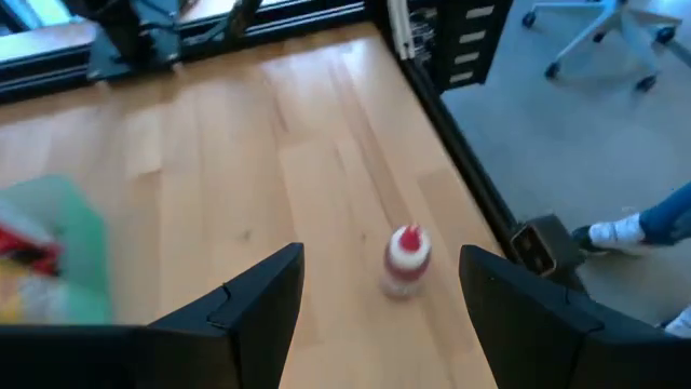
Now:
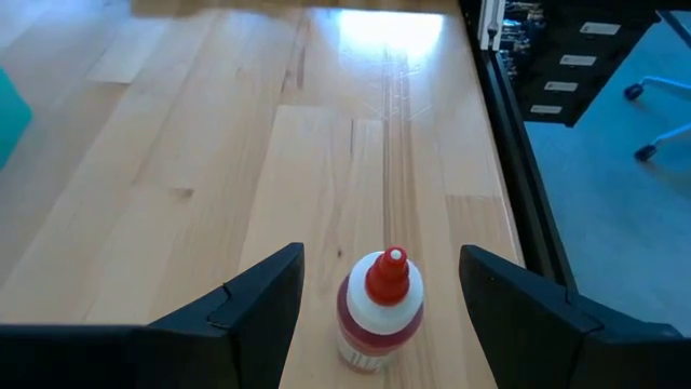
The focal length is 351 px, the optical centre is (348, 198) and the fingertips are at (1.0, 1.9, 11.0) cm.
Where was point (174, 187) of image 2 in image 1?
[237, 233]
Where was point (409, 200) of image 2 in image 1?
[393, 189]
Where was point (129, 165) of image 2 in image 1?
[196, 230]
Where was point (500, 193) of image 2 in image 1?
[449, 166]
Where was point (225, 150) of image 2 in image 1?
[257, 196]
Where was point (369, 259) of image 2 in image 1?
[399, 233]
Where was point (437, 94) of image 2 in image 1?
[384, 105]
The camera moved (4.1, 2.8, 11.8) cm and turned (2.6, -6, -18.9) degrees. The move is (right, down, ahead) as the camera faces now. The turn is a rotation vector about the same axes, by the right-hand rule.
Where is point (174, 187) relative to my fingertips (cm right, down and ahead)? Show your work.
In image 1: (237, 233)
Lens distortion: small
Corrected for the turn = (237, 233) rotated by (-2.6, 6, 18.9) degrees = (268, 217)
Parallax in x = 268 − 174 = 94 px
Pixels from centre = 268 − 348 = -80 px
Depth = (focal length × move right − pixels from centre × move ahead) / parallax = (351 × 4.1 − (-80) × 11.8) / 94 = (1439.1 − (-944)) / 94 = 2383.1 / 94 = 25.4 cm
Right of the camera ≈ -12.8 cm
Down from the camera ≈ -0.8 cm
From the fingertips = (right, down, depth) − fingertips = (-12.8, -0.8, 25.4) − (1.0, 1.9, 11.0) = (-13.8, -2.7, 14.4) cm
Between the fingers? no
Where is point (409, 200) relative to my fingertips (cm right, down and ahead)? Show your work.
In image 1: (393, 189)
Lens distortion: small
Corrected for the turn = (393, 189) rotated by (-2.6, 6, 18.9) degrees = (428, 226)
Parallax in y = 226 − 200 = 26 px
Pixels from centre = 226 − 198 = 28 px
Depth = (focal length × move down − pixels from centre × move ahead) / parallax = (351 × 2.8 − 28 × 11.8) / 26 = (982.8 − 330.4) / 26 = 652.4 / 26 = 25.1 cm
Right of the camera = (x − centre x) × depth / focal length = (409 − 348) × 25.1 / 351 = 4.4 cm
Down from the camera = (y − centre y) × depth / focal length = (200 − 198) × 25.1 / 351 = 0.1 cm
From the fingertips = (right, down, depth) − fingertips = (4.4, 0.1, 25.1) − (1.0, 1.9, 11.0) = (3.4, -1.8, 14.1) cm
Between the fingers? no
